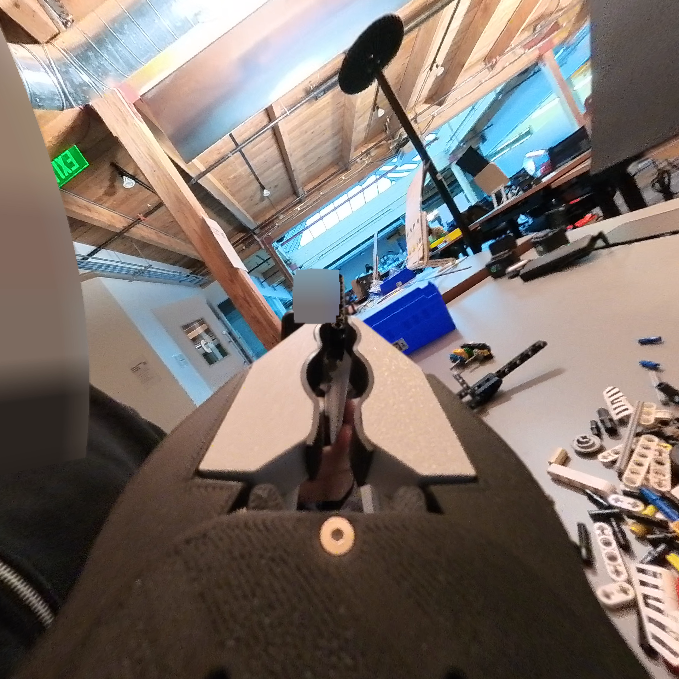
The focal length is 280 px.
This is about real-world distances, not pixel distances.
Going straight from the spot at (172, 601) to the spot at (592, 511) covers 0.23 metres.
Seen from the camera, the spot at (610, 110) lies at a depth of 0.39 metres.
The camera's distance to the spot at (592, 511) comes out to 0.18 metres.
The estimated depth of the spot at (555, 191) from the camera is 2.14 metres.
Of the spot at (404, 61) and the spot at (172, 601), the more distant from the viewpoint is the spot at (404, 61).
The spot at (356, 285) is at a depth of 3.22 metres.
